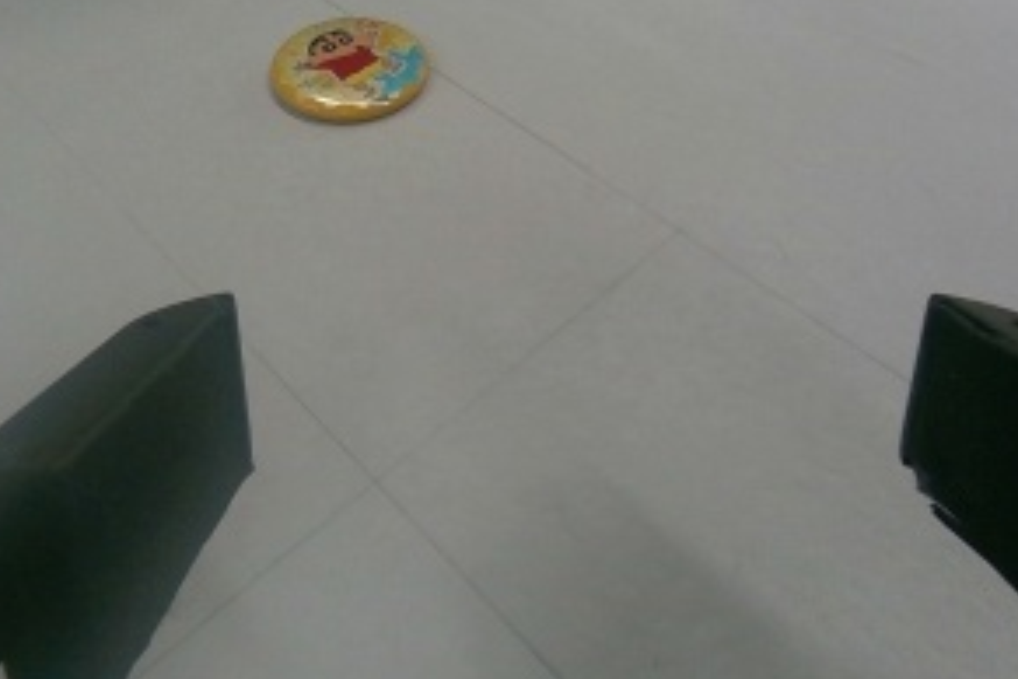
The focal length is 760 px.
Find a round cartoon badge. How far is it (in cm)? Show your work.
Pixel: (351, 68)
Edge pixels: (271, 70), (428, 70)
Apparent span = 428 - 271 = 157 px
Real span: about 4.3 cm
Distance from the camera = focal length * real span / apparent span = 760 * 4.3 / 157 = 20.8 cm
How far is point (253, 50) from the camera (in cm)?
22.5
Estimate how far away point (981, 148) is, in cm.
20.7
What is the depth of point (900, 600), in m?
0.131
